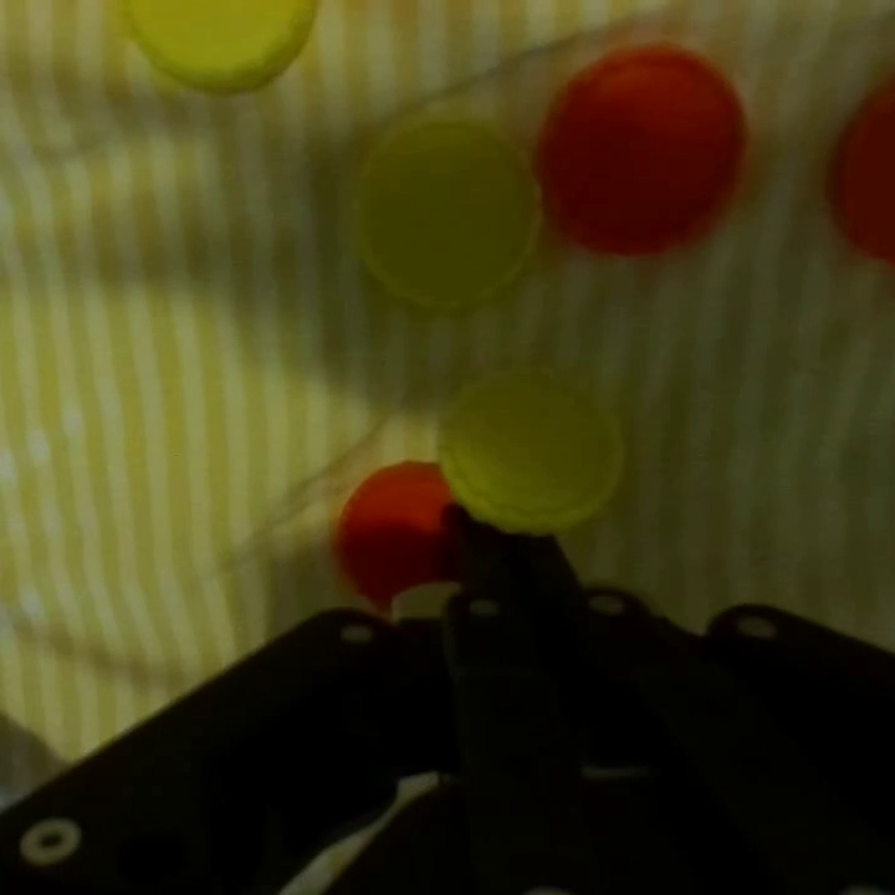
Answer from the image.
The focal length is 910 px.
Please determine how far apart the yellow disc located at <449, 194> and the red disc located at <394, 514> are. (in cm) 5.8 cm
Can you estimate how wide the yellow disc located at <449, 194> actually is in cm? 3.1 cm
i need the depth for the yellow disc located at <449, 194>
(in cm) 15.3 cm
